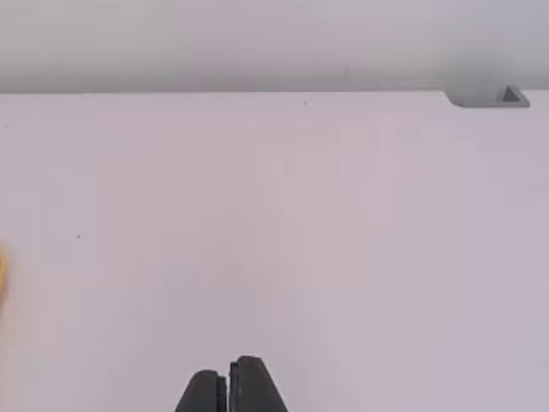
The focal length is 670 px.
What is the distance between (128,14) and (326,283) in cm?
29.5

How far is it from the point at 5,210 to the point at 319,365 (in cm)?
22.3

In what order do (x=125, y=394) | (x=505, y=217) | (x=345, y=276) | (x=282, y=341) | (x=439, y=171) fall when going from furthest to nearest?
(x=439, y=171), (x=505, y=217), (x=345, y=276), (x=282, y=341), (x=125, y=394)

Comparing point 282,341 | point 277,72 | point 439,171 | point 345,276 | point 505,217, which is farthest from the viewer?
point 277,72

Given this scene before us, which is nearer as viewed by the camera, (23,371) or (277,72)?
(23,371)

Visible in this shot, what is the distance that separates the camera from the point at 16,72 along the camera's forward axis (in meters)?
0.556

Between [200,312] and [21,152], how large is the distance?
20.4 centimetres

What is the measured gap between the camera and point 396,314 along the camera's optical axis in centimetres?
37.2

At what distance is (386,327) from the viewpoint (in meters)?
0.364

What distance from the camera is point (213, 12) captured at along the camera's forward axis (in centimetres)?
54.7

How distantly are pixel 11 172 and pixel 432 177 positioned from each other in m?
0.294

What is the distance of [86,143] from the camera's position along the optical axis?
48.4 centimetres

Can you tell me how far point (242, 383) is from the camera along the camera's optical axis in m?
0.087

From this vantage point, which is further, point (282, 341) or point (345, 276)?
point (345, 276)

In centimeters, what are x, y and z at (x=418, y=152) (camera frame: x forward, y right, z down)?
(50.3, 10.6, -4.1)

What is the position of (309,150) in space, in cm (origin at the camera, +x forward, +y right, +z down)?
(49.6, 2.5, -4.2)

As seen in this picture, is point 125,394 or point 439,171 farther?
point 439,171

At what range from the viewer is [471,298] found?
15.15 inches

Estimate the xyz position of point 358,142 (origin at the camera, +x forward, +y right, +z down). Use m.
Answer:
(0.509, 0.063, -0.049)

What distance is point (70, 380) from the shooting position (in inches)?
12.65

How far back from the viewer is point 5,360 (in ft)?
1.073

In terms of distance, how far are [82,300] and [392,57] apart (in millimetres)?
360

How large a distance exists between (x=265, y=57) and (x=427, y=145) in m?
0.163
